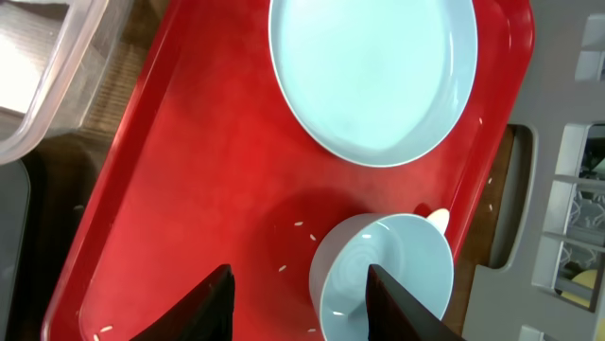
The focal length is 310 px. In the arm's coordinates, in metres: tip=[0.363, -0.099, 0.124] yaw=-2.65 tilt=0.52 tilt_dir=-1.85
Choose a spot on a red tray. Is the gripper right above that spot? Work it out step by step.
Red tray: pixel (219, 174)
Going straight down, the gripper lands at: (232, 202)
Gap right in the image ≈ -0.009 m
Gap up in the image ≈ 0.019 m
Image right, in the arm's axes = (cos(yaw), sin(yaw)) = (cos(-2.65), sin(-2.65)) = (-0.882, -0.472)
Image up, in the arm's axes = (-sin(yaw), cos(yaw)) = (0.472, -0.882)
Move = gap right × image right + gap up × image up = -0.009 × (-0.882, -0.472) + 0.019 × (0.472, -0.882) = (0.017, -0.013) m
Target = tip + move = (0.363, -0.099) + (0.017, -0.013) = (0.380, -0.112) m
Distance to move = √(0.017² + (-0.013)²) = 0.021 m
Lined up (within 0.02 m)? 0.021 ≥ 0.02, so no
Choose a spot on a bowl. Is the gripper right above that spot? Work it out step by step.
Bowl: pixel (374, 58)
Going straight down, the gripper lands at: (232, 202)
Gap right in the image ≈ 0.112 m
Gap up in the image ≈ 0.110 m
Image right, in the arm's axes = (cos(yaw), sin(yaw)) = (cos(-2.65), sin(-2.65)) = (-0.882, -0.472)
Image up, in the arm's axes = (-sin(yaw), cos(yaw)) = (0.472, -0.882)
Move = gap right × image right + gap up × image up = 0.112 × (-0.882, -0.472) + 0.110 × (0.472, -0.882) = (-0.047, -0.150) m
Target = tip + move = (0.363, -0.099) + (-0.047, -0.150) = (0.316, -0.249) m
Distance to move = √((-0.047)² + (-0.150)²) = 0.157 m
Lined up (within 0.02 m)? 0.157 ≥ 0.02, so no
